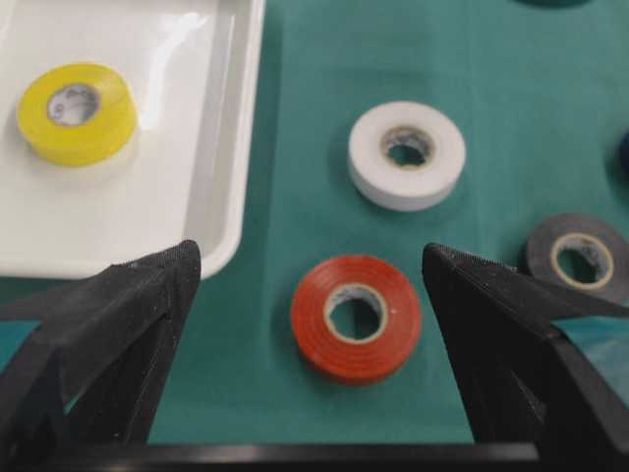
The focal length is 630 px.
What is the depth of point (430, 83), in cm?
46.1
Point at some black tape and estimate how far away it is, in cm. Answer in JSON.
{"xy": [568, 231], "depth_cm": 38.4}
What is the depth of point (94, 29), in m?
0.478
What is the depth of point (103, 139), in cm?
40.6
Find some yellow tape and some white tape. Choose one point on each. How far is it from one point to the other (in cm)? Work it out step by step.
Yellow tape: at (75, 112), depth ≈ 43.1 cm
White tape: at (411, 187), depth ≈ 39.5 cm
Gap across the image ≈ 23.2 cm
Depth gap = 43.1 - 39.5 = 3.6 cm
Distance = √(gap across the image² + depth gap²) = √(23.2² + 3.6²) = 23.5 cm
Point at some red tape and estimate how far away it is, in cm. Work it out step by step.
Pixel: (352, 363)
Edge pixels: (292, 320), (420, 320)
Apparent size = 420 - 292 = 128 px
Actual size ≈ 7.2 cm
Distance from the camera = focal length · actual size / apparent size = 630 · 7.2 / 128 = 35.4 cm
